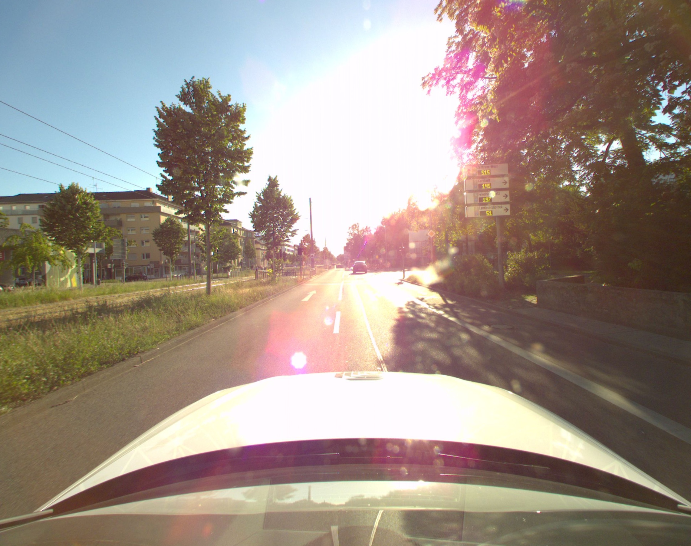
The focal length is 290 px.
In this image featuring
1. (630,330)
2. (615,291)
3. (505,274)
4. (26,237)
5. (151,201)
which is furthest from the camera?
(151,201)

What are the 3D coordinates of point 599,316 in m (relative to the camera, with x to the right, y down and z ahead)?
(5.72, 0.95, 6.46)

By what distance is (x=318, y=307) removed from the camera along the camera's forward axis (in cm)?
1032

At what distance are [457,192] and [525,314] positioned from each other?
13381 mm

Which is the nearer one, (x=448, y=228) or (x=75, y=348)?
(x=75, y=348)

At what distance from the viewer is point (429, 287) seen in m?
16.8

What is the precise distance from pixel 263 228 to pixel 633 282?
1834cm

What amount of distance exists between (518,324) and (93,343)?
8342mm

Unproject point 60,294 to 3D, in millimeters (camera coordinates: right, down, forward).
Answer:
(-15013, 1120, 16068)

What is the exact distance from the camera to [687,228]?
553 cm

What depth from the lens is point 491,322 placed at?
7.29 m

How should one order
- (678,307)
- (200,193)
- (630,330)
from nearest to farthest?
1. (678,307)
2. (630,330)
3. (200,193)

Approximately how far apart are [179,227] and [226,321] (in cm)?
2590

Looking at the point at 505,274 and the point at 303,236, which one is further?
the point at 303,236

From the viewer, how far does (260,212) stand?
63.0ft

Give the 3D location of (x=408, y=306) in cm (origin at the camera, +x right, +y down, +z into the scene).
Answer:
(222, 115, 1024)

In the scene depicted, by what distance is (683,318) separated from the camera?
15.8ft

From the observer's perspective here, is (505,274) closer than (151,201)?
Yes

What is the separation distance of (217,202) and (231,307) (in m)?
3.42

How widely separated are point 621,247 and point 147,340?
10.2m

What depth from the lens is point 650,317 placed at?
536cm

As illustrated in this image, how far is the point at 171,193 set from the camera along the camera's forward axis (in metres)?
9.88

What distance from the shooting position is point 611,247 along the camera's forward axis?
701 cm
